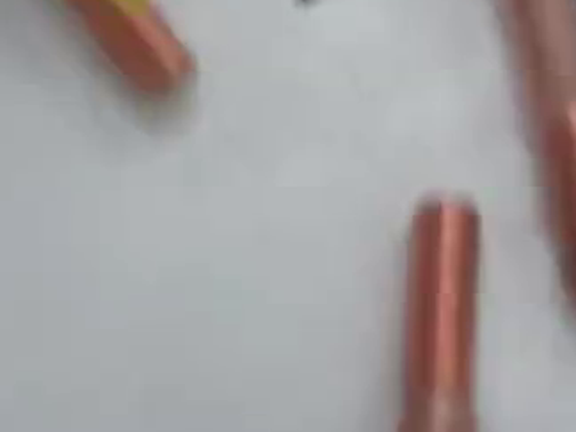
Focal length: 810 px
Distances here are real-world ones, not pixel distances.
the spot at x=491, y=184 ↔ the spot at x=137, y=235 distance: 10 centimetres
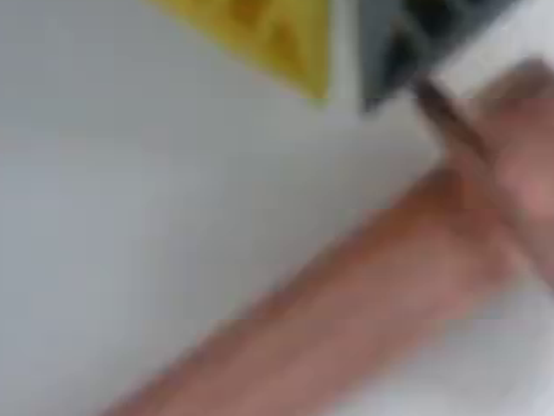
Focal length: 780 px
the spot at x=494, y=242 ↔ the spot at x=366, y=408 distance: 4 centimetres
